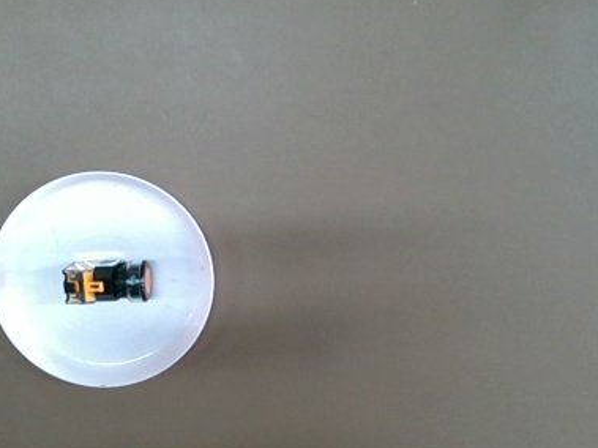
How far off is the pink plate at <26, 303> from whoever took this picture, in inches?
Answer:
Its depth is about 19.5 in.
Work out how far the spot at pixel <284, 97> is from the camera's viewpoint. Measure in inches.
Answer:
Somewhere near 20.3 in.
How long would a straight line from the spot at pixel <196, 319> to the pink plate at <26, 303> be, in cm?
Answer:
I get 14.7 cm.
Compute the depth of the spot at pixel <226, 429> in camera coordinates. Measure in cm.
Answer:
Looks like 54.7 cm.
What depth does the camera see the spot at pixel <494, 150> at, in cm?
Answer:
Roughly 55.6 cm from the viewpoint.
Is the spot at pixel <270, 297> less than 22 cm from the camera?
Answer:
no
